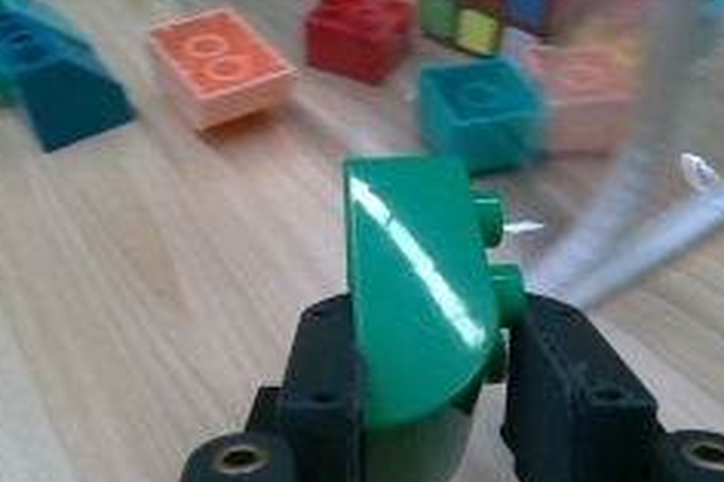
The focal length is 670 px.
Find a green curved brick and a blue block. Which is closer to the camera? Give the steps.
Green curved brick: pixel (434, 302), depth: about 9.2 cm
Blue block: pixel (480, 118), depth: about 20.6 cm
Compare the depths: 9.2 < 20.6
Closer: green curved brick
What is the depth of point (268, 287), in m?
0.18
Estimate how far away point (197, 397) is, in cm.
15.9
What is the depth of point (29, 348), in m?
0.17
